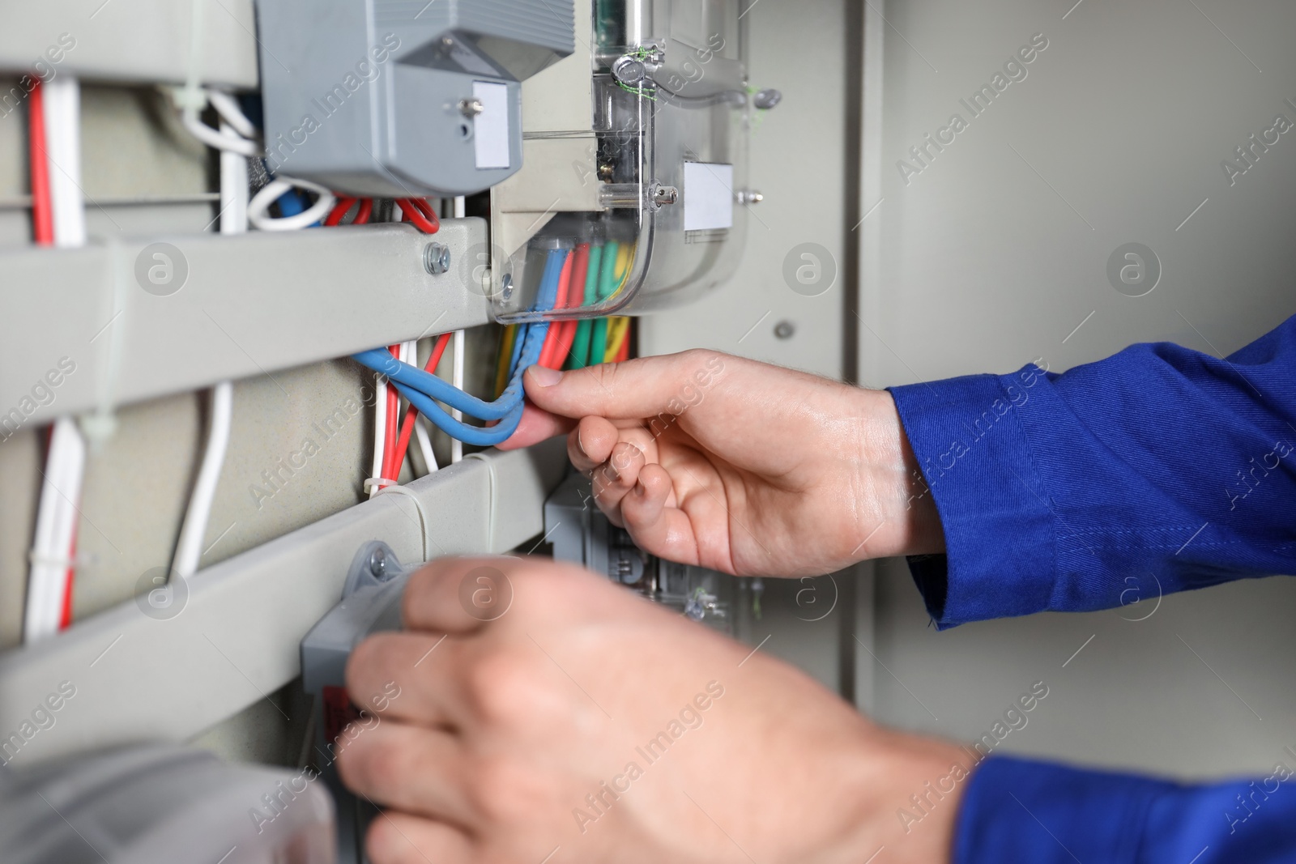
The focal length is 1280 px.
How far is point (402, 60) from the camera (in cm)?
47.8
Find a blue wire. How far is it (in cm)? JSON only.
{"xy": [464, 402], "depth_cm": 58.6}
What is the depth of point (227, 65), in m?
0.463
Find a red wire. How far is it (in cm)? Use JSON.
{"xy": [39, 170], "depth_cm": 42.9}
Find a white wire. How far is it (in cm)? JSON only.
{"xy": [66, 429], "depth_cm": 42.9}
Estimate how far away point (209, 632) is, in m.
0.473
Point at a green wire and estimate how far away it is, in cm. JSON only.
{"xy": [603, 295], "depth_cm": 65.0}
